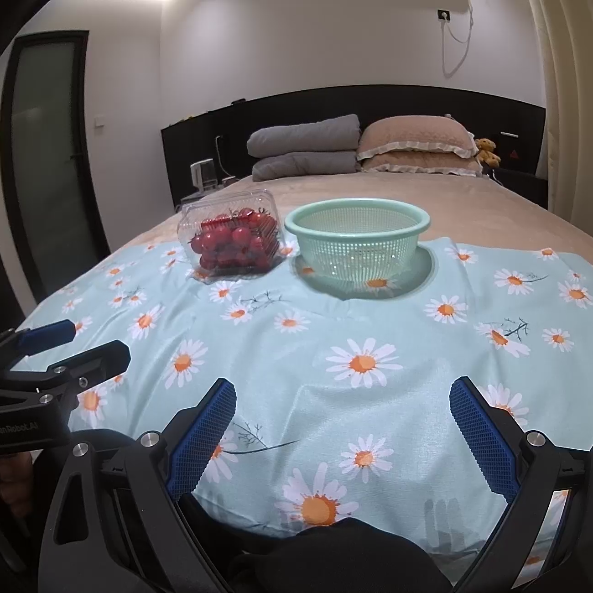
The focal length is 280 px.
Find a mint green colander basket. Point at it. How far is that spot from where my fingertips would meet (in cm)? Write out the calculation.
Where the fingertips would meet: pixel (340, 381), depth: about 12.9 cm
Mint green colander basket: pixel (351, 239), depth: about 30.9 cm
Forward = object depth - fingertip depth = 30.9 - 12.9 = 18.0 cm
Right of the fingertips: about 1.3 cm
Down from the fingertips: about -10.8 cm
Total distance = sqrt(forward^2 + right^2 + down^2) = sqrt(18.0^2 + 1.3^2 + (-10.8)^2) = 21.0 cm
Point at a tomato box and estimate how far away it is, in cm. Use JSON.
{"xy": [231, 233], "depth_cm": 38.9}
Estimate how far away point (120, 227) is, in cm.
155.2
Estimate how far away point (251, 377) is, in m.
0.241
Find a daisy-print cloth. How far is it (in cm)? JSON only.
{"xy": [343, 425], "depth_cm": 20.0}
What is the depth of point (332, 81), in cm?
149.0
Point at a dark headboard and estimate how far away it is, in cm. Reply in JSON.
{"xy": [488, 116], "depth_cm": 139.6}
